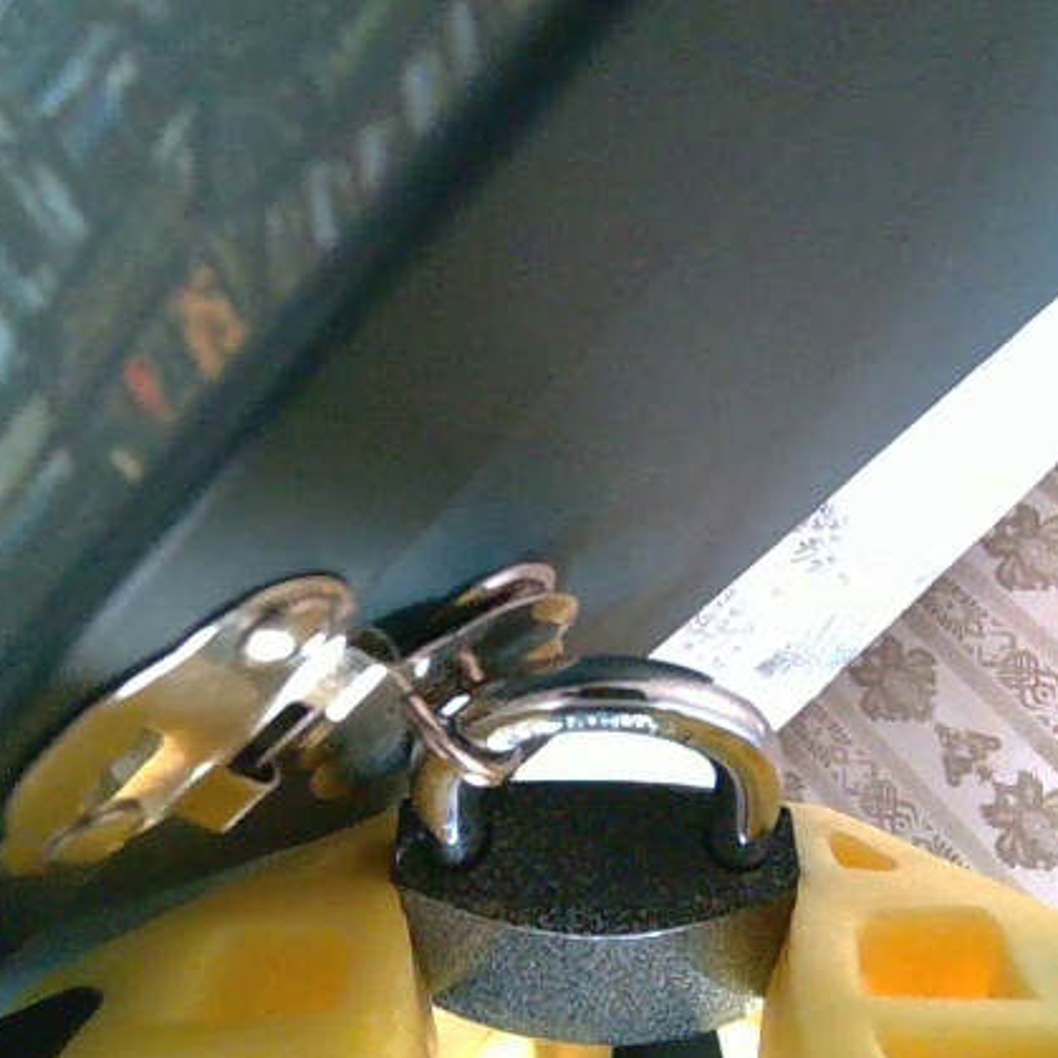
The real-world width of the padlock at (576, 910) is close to 1.3 in.
